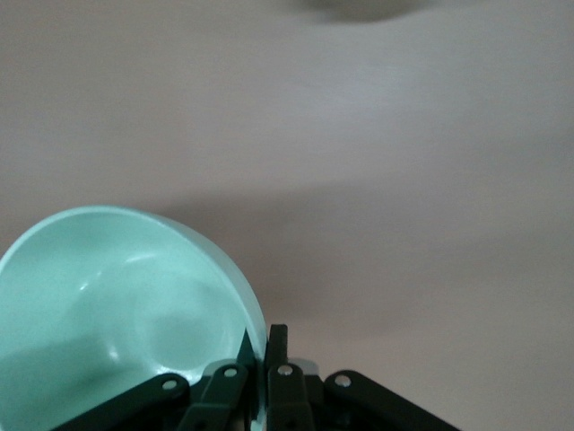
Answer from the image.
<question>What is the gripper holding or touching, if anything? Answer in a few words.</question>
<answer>The rim of a pale aqua bowl</answer>
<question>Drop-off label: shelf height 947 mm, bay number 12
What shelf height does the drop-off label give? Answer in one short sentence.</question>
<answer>The label gives a shelf height of 947 mm.</answer>
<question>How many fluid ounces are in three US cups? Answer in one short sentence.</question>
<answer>Three US cups hold 24 US fluid ounces.</answer>
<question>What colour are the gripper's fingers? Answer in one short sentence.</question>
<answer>The gripper's fingers are black.</answer>
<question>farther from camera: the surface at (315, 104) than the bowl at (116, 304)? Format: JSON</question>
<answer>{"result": true}</answer>
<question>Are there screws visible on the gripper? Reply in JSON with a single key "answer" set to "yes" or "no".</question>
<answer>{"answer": "yes"}</answer>
